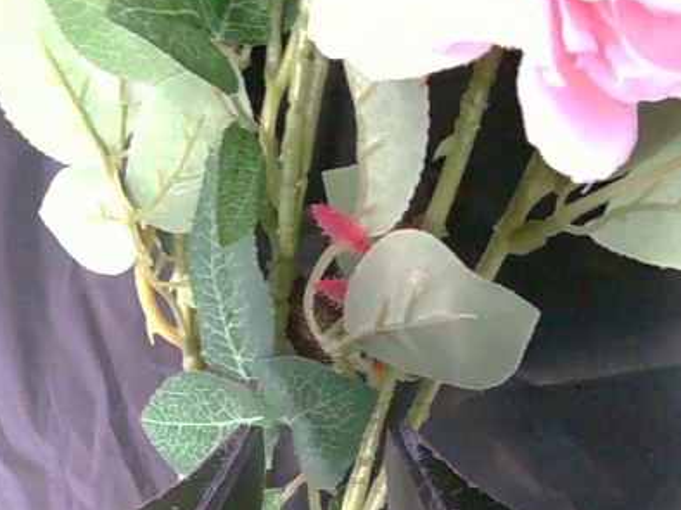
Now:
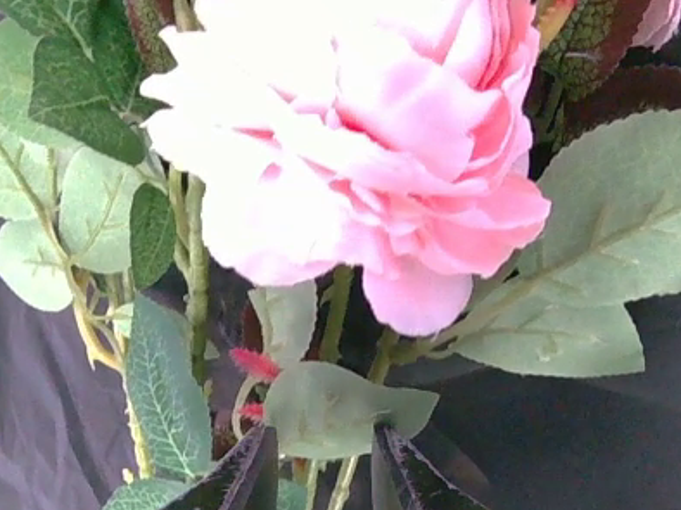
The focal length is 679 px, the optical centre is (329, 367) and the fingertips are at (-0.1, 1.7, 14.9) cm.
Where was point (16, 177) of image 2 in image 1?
[80, 115]
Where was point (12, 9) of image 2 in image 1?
out of view
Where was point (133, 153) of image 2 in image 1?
[226, 78]
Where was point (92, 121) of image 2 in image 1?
[181, 35]
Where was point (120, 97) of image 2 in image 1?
[211, 20]
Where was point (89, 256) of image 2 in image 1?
[157, 212]
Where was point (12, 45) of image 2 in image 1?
out of view
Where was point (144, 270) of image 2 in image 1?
[229, 224]
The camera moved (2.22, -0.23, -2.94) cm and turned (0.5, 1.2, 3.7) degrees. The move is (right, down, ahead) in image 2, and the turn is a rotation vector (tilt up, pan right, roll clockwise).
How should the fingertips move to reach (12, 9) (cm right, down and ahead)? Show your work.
Same point in image 1: out of view, so can't triangulate
Depth ≈ 15.1 cm
Right of the camera = (x - centre x) × depth / focal length = (12 - 329) × 15.1 / 679 = -7.0 cm
Down from the camera = (y - centre y) × depth / focal length = (9 - 367) × 15.1 / 679 = -8.0 cm
Offset = (right, down, depth) - fingertips = (-7.0, -8.0, 15.1) - (-0.1, 1.7, 14.9) = (-6.9, -9.7, 0.2) cm
Would the fingertips close on that exact spot? no
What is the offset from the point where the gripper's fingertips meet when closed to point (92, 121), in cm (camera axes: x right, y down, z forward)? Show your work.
Same point in image 1: (181, 35)
Lens distortion: small
Corrected for the turn = (181, 35) rotated by (-0.5, -1.2, -3.7) degrees = (146, 51)
Parallax in y = 51 - 121 = -70 px
Pixels from centre = 51 - 367 = -316 px
Depth = (focal length × move down - pixels from centre × move ahead) / parallax = (679 × (-0.23) - (-316) × (-2.94)) / (-70) = (-156.17 - 929.04) / (-70) = -1085.21 / (-70) = 15.5 cm
Right of the camera = (x - centre x) × depth / focal length = (92 - 329) × 15.5 / 679 = -5.4 cm
Down from the camera = (y - centre y) × depth / focal length = (121 - 367) × 15.5 / 679 = -5.6 cm
Offset = (right, down, depth) - fingertips = (-5.4, -5.6, 15.5) - (-0.1, 1.7, 14.9) = (-5.3, -7.3, 0.6) cm
Would the fingertips close on that exact spot? no
